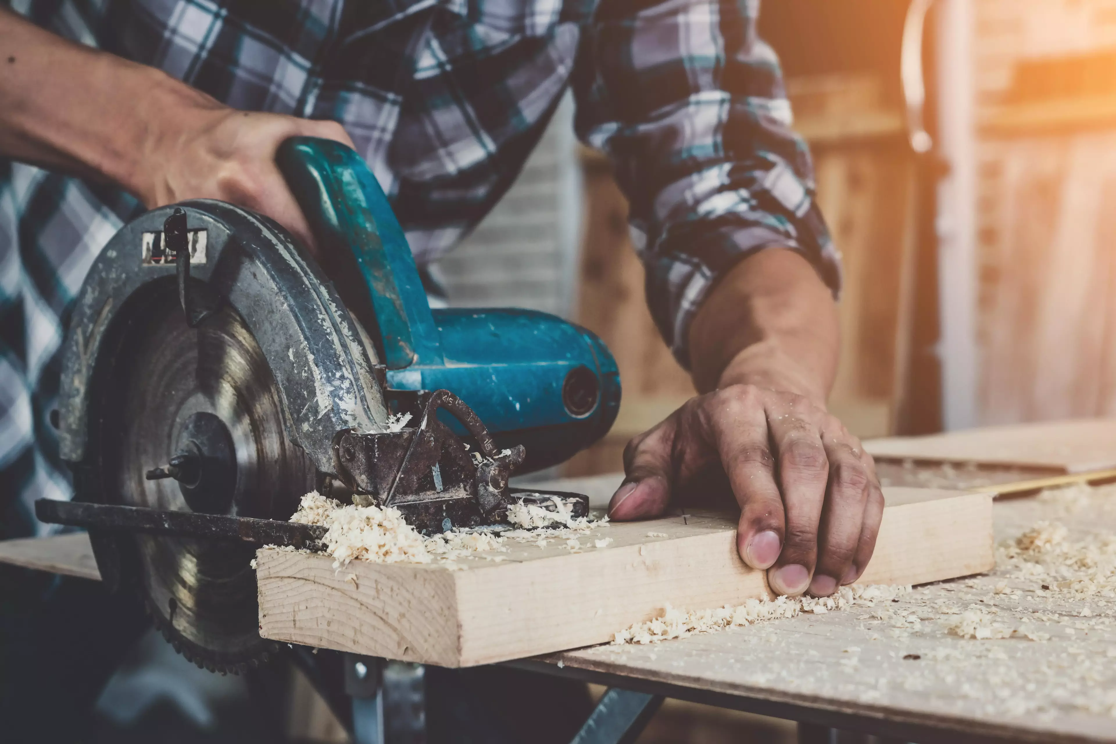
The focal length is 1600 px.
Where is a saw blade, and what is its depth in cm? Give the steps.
Location: (225, 434)
Edge pixels: (175, 297), (219, 668)
Apparent size = sqrt((219 - 175)^2 + (668 - 297)^2) = 374 px
Real size ≈ 19.5 cm
Depth = focal length * real size / apparent size = 1600 * 19.5 / 374 = 83.4 cm
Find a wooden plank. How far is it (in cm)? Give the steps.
Location: (580, 584)
Edge pixels: (262, 623), (988, 533)
Apparent size = sqrt((988 - 262)^2 + (623 - 533)^2) = 732 px
Real size ≈ 33.8 cm
Depth = focal length * real size / apparent size = 1600 * 33.8 / 732 = 73.9 cm
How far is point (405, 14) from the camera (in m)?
1.15
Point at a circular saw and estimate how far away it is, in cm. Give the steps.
Location: (295, 396)
Edge pixels: (62, 441), (598, 338)
Apparent size = sqrt((598 - 62)^2 + (441 - 338)^2) = 546 px
Real size ≈ 28.0 cm
Depth = focal length * real size / apparent size = 1600 * 28.0 / 546 = 82.1 cm
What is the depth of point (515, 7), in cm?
122.0
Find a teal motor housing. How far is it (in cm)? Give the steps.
Location: (450, 345)
Edge pixels: (279, 167), (590, 442)
Apparent size = sqrt((590 - 279)^2 + (442 - 167)^2) = 415 px
Real size ≈ 21.6 cm
Depth = focal length * real size / apparent size = 1600 * 21.6 / 415 = 83.3 cm
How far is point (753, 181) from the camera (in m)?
1.19
